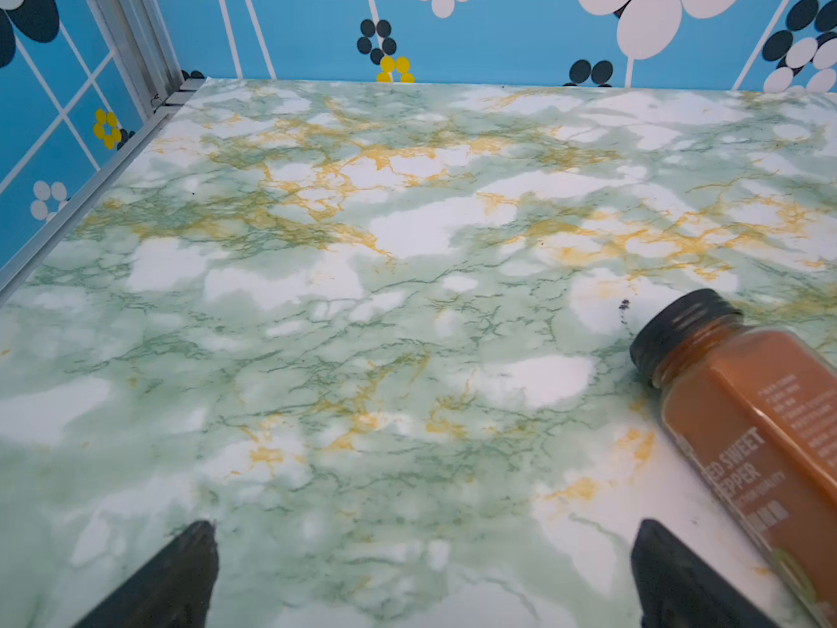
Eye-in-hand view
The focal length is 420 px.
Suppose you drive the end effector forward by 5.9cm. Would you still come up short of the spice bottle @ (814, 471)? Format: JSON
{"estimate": false}
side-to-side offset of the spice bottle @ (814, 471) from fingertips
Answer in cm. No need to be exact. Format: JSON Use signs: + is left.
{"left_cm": -12}
